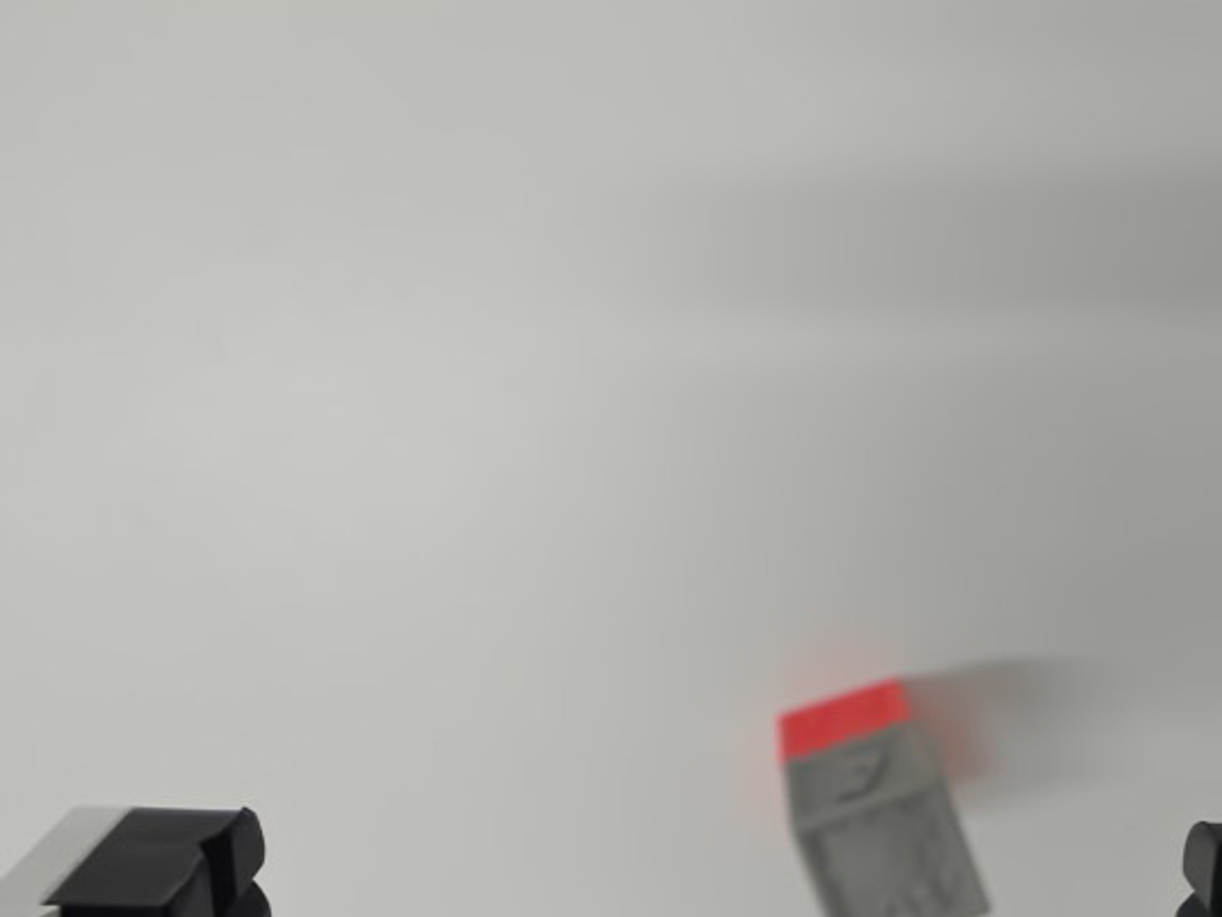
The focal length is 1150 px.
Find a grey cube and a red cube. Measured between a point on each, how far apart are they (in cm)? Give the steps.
Grey cube: at (894, 861), depth ≈ 38.8 cm
Red cube: at (849, 726), depth ≈ 45.6 cm
Offset in the image plane ≈ 3.5 cm
Depth offset = 45.6 - 38.8 = 6.8 cm
Total distance = sqrt(offset in the image plane^2 + depth offset^2) = sqrt(3.5^2 + 6.8^2) = 7.6 cm
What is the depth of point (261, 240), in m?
0.445
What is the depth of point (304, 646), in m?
0.480
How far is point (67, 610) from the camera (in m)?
0.477
